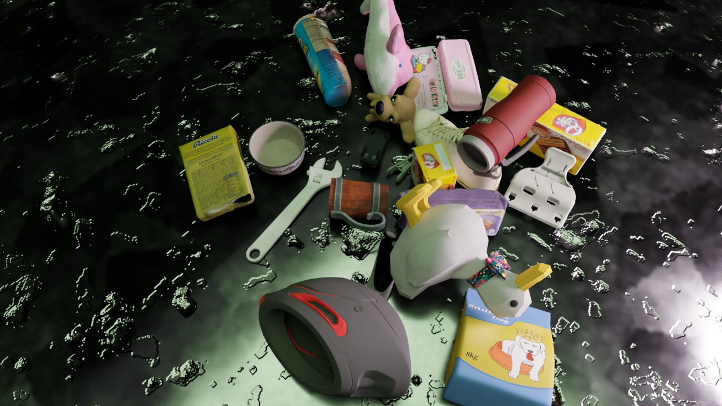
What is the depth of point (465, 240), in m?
0.799
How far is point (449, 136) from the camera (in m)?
1.008
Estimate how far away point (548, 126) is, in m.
1.036
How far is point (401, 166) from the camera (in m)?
1.065
